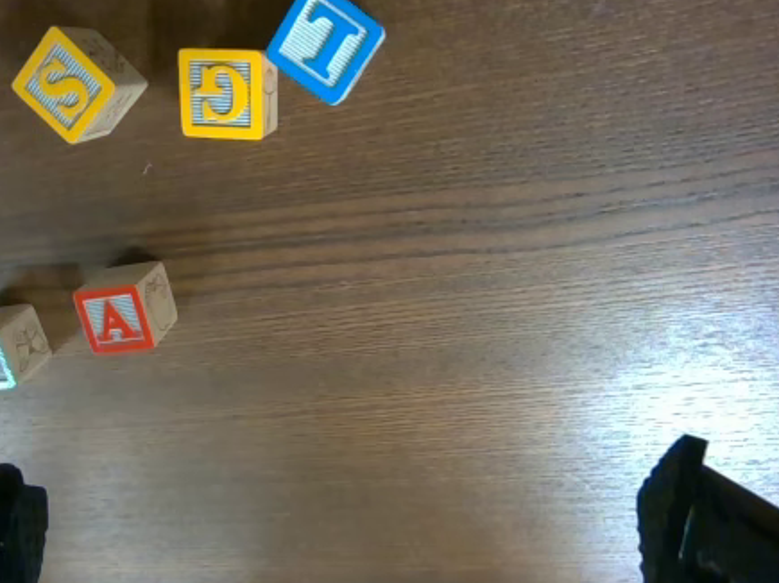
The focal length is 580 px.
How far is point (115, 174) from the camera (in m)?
0.255
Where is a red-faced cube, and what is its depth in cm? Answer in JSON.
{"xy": [126, 303], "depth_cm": 24.4}
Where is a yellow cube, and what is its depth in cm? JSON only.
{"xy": [230, 77], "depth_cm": 20.5}
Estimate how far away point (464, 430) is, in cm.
28.1
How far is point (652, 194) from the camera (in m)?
0.230
